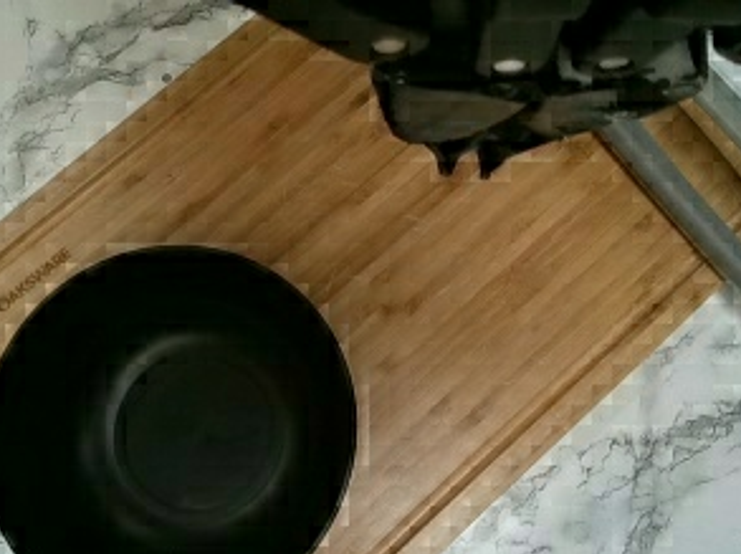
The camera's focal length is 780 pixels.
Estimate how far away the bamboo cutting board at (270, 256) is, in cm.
43.8
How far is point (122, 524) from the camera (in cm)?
39.2
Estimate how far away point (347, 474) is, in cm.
34.5
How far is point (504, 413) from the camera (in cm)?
40.9
